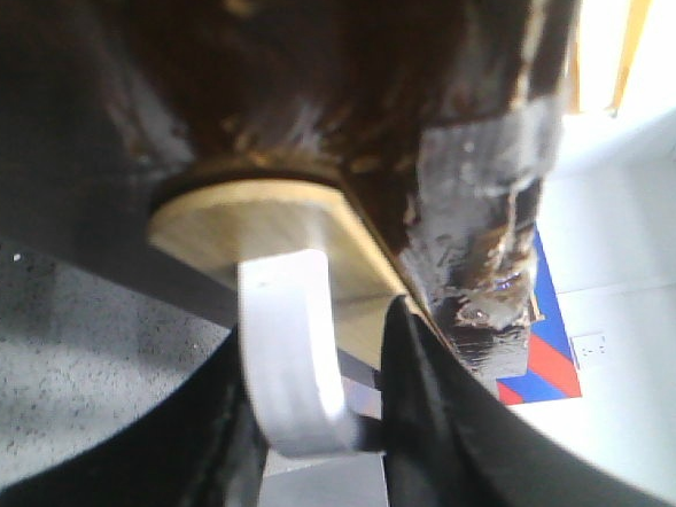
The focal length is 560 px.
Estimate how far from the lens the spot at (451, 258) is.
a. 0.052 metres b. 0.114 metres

b

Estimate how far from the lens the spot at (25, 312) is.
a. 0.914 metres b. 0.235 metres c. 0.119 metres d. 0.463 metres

b

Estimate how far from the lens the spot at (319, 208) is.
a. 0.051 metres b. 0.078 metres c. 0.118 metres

b

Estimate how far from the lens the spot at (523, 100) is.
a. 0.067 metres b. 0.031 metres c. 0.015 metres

a

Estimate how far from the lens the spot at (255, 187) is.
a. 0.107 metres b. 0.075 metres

b

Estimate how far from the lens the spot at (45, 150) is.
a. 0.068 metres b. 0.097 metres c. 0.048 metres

a

